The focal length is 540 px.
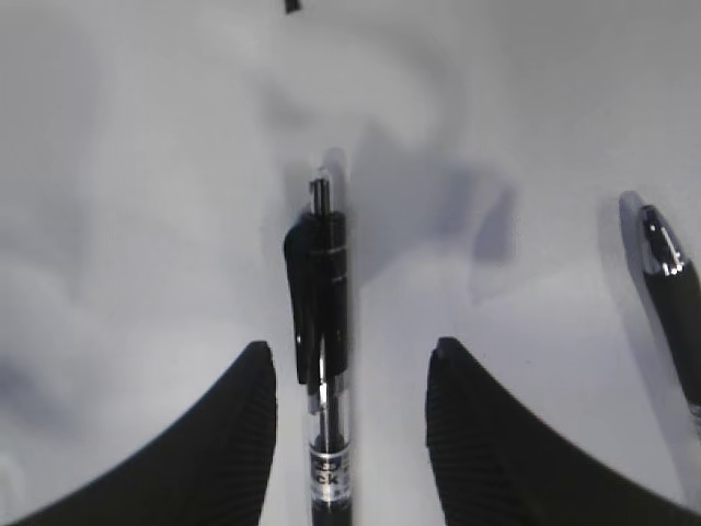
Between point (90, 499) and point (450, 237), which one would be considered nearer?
point (90, 499)

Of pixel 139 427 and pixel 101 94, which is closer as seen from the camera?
pixel 101 94

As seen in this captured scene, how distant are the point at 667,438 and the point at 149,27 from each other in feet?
0.573

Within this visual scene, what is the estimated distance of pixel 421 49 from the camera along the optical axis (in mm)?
127

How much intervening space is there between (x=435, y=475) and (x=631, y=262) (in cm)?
7.4

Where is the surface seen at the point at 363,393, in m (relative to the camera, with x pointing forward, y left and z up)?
(0.155, -0.003, -0.043)

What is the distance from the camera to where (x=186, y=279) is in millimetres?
149

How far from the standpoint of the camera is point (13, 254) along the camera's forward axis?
15.0 centimetres

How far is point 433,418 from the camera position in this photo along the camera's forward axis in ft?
0.363

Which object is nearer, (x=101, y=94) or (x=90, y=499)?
(x=90, y=499)

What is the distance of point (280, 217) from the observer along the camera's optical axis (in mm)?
141

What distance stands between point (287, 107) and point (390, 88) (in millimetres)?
26

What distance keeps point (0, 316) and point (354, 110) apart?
118 millimetres

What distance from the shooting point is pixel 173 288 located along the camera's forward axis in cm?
15.0

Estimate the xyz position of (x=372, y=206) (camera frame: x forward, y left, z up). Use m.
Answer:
(0.139, -0.005, 0.009)

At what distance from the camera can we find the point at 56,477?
0.564ft

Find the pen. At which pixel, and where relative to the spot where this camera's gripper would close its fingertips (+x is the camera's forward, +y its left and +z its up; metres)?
[325,330], offset (0.018, 0.006, 0.003)

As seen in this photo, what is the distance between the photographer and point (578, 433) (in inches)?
6.03
